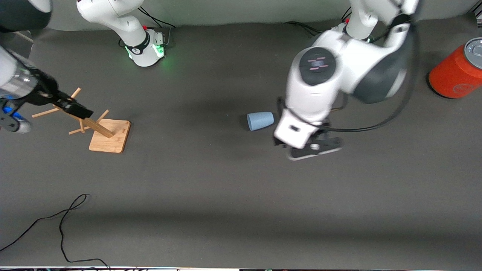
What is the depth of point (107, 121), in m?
1.152
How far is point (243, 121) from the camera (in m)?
1.141
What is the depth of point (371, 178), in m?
1.018
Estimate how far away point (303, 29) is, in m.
1.302
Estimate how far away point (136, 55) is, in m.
1.196
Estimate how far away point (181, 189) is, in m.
1.040
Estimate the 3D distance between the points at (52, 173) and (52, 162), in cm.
5.4
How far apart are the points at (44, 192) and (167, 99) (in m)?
0.662
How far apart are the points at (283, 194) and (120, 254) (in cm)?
68.4
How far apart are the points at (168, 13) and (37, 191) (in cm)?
104.3
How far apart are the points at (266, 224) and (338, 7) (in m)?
1.121
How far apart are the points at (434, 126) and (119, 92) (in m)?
1.480
